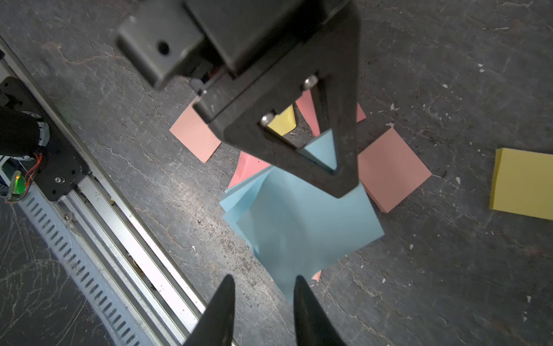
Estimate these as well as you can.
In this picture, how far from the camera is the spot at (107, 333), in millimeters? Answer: about 286 mm
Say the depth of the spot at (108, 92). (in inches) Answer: about 12.1 in
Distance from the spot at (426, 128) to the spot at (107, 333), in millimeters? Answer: about 540 mm
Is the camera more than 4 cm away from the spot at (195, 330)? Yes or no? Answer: yes
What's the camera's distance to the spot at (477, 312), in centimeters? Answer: about 25.9 cm
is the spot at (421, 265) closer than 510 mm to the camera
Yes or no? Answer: yes
